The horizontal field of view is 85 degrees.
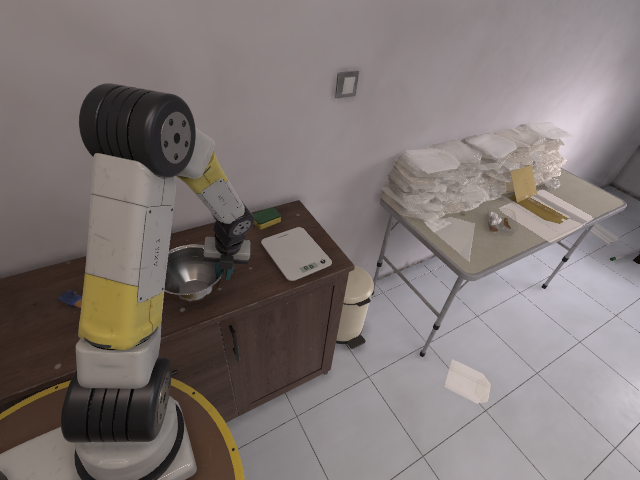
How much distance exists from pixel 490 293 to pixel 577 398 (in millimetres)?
684

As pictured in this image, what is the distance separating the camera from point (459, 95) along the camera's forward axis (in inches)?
60.91

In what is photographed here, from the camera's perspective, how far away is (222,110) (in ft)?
3.502

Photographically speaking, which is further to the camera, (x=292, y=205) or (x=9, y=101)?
(x=292, y=205)

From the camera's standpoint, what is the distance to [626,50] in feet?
6.580

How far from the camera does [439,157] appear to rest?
155.7 centimetres

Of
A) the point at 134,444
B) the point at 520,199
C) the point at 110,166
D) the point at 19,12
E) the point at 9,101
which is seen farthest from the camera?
the point at 520,199

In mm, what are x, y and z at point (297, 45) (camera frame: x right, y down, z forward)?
(-68, -590, 1059)

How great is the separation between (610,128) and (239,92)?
2.832m

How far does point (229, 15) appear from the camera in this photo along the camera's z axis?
92.2 centimetres

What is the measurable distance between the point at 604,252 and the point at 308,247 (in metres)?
2.562

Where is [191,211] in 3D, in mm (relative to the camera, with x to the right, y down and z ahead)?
(-454, -101, 1233)

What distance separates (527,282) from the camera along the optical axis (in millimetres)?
2306

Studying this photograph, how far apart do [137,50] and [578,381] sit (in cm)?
234.9

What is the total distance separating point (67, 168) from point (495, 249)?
1.527m

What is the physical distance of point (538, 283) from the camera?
2307mm

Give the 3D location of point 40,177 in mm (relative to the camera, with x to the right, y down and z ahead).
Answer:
(-750, -168, 936)

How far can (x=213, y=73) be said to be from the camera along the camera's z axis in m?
0.990

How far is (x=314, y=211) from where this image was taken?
5.069ft

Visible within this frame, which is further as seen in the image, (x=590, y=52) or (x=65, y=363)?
(x=590, y=52)

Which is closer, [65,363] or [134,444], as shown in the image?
[134,444]

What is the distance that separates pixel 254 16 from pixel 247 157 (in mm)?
421

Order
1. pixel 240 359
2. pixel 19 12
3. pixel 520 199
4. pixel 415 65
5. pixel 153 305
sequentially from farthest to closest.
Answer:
pixel 520 199 > pixel 415 65 > pixel 240 359 > pixel 19 12 > pixel 153 305
